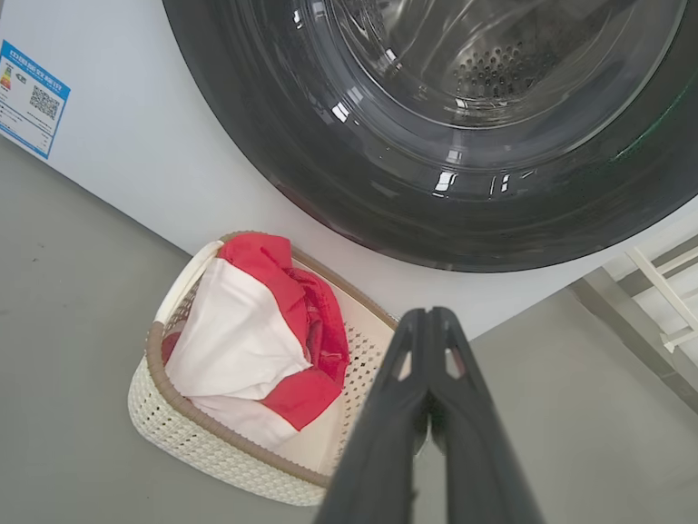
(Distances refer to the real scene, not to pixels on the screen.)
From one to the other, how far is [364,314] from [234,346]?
16.8cm

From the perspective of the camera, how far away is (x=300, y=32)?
40.5cm

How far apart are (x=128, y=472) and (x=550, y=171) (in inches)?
19.38

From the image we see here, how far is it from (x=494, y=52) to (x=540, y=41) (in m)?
0.04

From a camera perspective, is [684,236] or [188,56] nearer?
[188,56]

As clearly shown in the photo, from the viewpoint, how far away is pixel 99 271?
1.681 ft

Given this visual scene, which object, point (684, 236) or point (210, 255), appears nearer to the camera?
point (210, 255)

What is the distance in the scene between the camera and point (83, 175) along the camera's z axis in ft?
1.74

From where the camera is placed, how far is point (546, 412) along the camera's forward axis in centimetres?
98.8

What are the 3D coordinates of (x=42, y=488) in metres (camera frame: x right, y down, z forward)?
(-0.251, 0.187, 0.391)

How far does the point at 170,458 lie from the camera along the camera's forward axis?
0.46 meters

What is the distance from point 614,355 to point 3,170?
1652 millimetres

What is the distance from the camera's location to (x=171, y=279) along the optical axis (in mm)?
557

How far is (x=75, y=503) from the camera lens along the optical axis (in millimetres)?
400

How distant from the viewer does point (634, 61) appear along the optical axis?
337 millimetres

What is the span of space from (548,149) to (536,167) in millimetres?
20

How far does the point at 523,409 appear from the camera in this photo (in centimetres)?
91.5

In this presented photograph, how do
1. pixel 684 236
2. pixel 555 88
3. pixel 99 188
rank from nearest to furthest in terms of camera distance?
1. pixel 555 88
2. pixel 99 188
3. pixel 684 236

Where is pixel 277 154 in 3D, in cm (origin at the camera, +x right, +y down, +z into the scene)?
(-6.7, -10.4, 45.0)

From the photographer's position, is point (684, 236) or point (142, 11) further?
point (684, 236)

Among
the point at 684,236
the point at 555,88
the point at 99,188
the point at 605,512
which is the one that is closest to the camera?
the point at 555,88

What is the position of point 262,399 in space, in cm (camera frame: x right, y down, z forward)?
(-8.3, 13.6, 45.0)

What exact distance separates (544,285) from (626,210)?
0.13m
